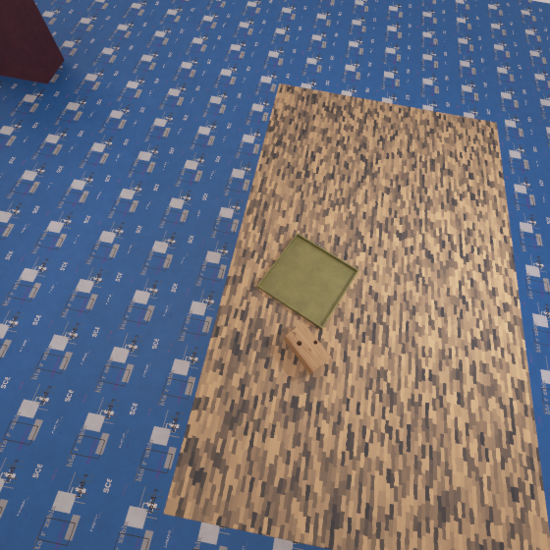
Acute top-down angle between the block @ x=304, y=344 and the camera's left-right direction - 53°
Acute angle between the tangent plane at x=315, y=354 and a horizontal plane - 1°
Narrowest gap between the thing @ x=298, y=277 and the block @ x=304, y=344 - 3.4 centimeters
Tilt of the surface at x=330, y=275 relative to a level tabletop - 0°
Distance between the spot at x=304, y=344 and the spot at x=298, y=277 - 28.0 centimeters
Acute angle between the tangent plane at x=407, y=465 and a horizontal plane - 0°
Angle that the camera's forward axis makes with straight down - 24°
